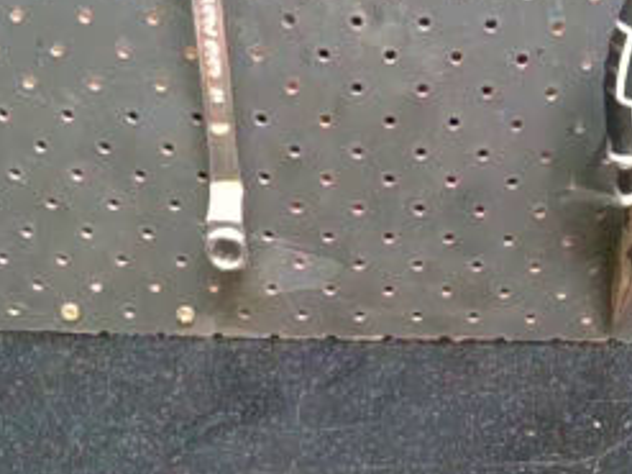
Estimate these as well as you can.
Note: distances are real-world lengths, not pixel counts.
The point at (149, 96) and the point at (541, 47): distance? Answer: About 15.6 cm.
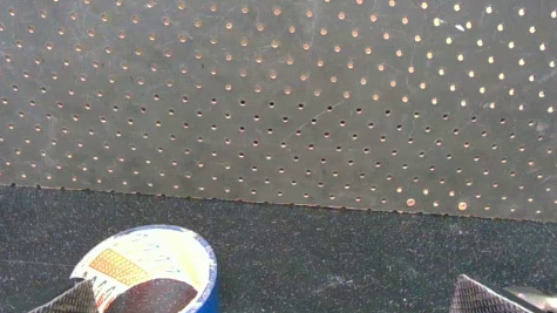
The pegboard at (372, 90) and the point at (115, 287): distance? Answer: About 25.7 cm.
